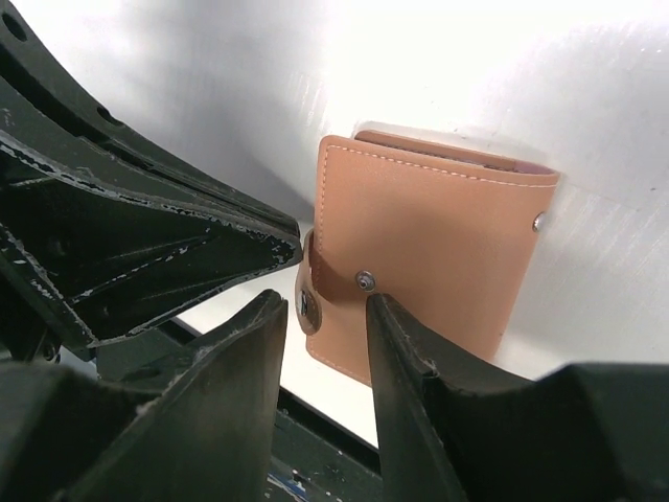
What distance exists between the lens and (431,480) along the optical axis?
0.065 m

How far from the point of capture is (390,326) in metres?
0.103

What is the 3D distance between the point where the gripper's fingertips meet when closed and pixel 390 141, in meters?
0.063

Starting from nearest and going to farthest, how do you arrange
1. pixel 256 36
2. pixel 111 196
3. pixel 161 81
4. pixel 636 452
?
1. pixel 636 452
2. pixel 111 196
3. pixel 256 36
4. pixel 161 81

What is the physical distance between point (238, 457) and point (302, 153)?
12.5 cm

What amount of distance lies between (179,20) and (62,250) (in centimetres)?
11.0

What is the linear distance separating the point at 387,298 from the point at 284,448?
18.2 centimetres

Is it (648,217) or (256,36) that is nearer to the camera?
(648,217)

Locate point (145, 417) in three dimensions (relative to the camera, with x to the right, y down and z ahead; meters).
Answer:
(-0.021, 0.019, 0.046)

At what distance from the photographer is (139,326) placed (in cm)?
14.5

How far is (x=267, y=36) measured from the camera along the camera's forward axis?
15.9 cm

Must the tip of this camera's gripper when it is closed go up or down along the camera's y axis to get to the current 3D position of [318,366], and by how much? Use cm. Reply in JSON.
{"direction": "down", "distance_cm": 4.4}

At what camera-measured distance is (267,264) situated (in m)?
0.158

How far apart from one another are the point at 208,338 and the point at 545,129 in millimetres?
118

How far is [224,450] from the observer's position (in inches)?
2.63

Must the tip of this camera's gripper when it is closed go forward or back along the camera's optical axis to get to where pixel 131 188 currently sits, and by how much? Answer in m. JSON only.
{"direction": "back", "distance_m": 0.029}

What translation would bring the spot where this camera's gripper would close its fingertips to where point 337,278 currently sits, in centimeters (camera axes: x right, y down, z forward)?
(0.5, -0.6, 1.8)

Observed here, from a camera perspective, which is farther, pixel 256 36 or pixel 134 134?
pixel 256 36

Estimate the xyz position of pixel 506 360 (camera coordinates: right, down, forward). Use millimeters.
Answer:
(72, 46, 168)

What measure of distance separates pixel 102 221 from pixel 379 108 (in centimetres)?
10.2

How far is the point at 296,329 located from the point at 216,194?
98 mm

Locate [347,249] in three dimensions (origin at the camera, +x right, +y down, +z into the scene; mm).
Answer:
(6, 1, 161)

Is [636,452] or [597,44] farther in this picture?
[597,44]

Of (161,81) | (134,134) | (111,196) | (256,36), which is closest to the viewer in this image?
(111,196)

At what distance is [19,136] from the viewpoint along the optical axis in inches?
3.96

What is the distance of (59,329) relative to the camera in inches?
5.33

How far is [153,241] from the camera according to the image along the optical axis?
137 millimetres
